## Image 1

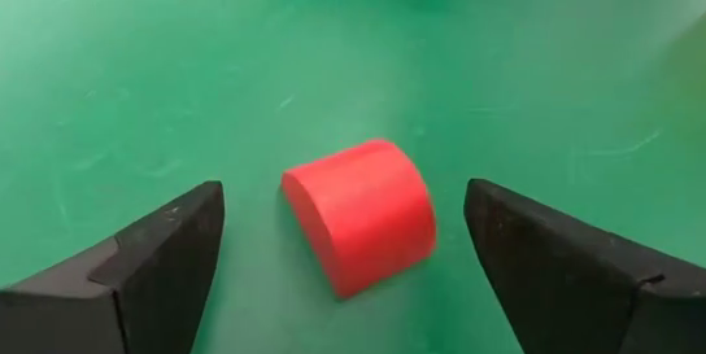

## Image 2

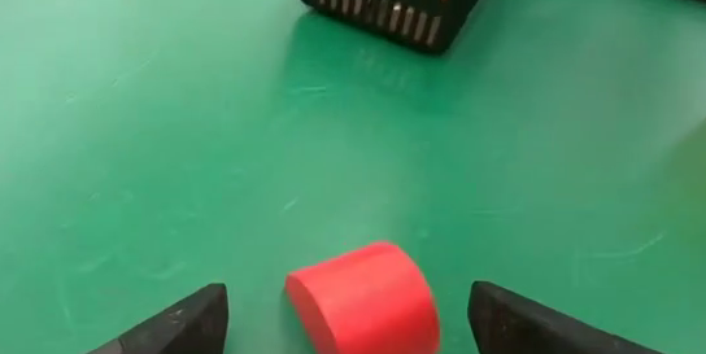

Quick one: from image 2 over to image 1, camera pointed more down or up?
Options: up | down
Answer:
down
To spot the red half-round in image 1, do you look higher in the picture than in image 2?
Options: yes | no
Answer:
yes
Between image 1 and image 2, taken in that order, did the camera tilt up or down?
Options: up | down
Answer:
up
